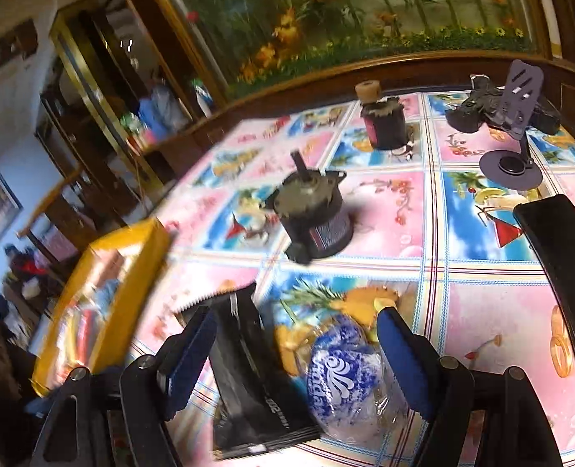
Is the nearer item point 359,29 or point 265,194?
point 265,194

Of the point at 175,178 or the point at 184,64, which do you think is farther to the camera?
the point at 175,178

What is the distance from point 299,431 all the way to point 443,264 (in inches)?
6.14

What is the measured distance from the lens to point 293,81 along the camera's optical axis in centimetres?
113.4

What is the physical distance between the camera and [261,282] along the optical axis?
24.1 centimetres

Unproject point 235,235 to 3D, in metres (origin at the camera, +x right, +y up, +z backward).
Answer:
(-0.064, -0.002, -0.316)

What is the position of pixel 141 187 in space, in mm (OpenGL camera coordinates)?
(-1452, 465, -2228)

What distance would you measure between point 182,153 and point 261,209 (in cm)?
153.0

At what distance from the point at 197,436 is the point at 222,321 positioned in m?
0.103

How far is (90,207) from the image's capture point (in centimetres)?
303.6

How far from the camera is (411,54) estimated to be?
82.6 centimetres

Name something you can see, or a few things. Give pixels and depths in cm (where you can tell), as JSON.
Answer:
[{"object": "black packet", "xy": [253, 382], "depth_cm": 14.1}, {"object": "cork", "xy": [368, 91], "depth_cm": 27.8}, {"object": "small black motor", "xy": [312, 214], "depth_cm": 19.7}, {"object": "purple phone stand", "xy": [521, 101]}, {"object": "blue-and-white wrapped packet", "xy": [341, 374], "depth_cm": 12.5}]

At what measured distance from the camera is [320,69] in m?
1.082

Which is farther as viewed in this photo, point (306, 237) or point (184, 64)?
point (184, 64)

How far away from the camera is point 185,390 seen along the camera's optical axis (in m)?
0.071

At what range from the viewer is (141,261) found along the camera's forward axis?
310mm

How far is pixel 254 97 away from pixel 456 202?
1.330m

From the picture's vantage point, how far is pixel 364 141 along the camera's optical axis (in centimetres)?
36.0
